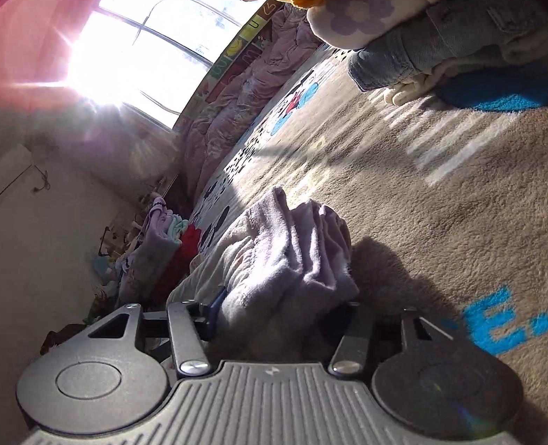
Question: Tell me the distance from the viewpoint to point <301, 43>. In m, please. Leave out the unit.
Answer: 1.10

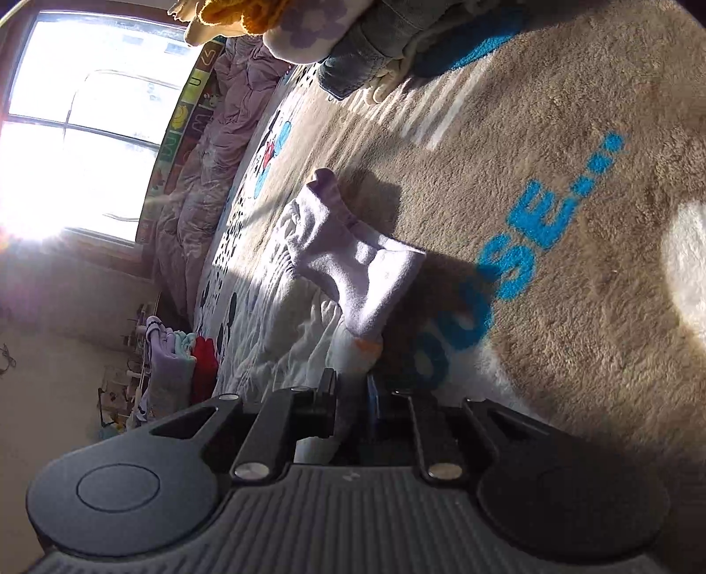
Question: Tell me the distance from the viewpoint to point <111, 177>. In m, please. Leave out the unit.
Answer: 1.45

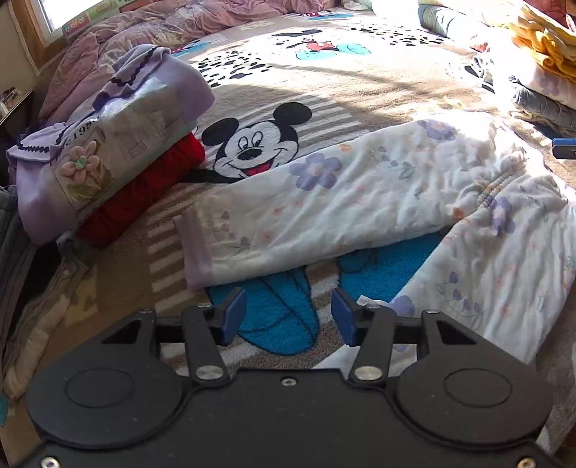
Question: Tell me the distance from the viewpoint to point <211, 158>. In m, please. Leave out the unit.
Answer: 0.34

